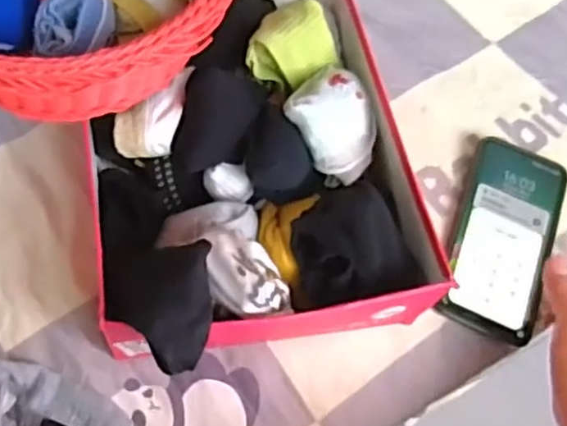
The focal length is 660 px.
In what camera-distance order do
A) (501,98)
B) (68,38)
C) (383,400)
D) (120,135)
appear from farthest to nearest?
(501,98) → (383,400) → (120,135) → (68,38)

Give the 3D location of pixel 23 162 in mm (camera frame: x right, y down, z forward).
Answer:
(-242, -46, 578)

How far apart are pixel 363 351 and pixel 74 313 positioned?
23.7 centimetres

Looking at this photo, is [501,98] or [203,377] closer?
[203,377]

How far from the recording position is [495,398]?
1006mm

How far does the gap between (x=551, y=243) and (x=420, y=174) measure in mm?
114

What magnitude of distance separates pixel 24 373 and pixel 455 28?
538 millimetres

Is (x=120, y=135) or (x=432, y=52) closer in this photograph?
(x=120, y=135)

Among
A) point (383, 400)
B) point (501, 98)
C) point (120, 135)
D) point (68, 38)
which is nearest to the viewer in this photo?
point (68, 38)

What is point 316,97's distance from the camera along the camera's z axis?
0.525 meters

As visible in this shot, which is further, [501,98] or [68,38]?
[501,98]

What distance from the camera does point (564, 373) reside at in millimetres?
517

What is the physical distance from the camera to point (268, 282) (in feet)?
1.501

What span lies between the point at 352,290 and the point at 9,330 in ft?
0.903

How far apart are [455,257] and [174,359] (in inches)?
11.01

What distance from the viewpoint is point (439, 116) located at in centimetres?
64.6

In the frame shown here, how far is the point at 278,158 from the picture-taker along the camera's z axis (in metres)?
0.501

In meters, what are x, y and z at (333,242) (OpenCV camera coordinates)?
(0.031, 0.020, 0.487)

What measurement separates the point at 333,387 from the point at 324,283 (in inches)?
4.52

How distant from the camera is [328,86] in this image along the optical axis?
534 millimetres

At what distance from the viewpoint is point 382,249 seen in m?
0.495

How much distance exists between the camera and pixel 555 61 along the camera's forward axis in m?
0.715

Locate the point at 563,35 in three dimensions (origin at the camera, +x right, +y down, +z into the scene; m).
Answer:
(0.273, -0.182, 0.730)
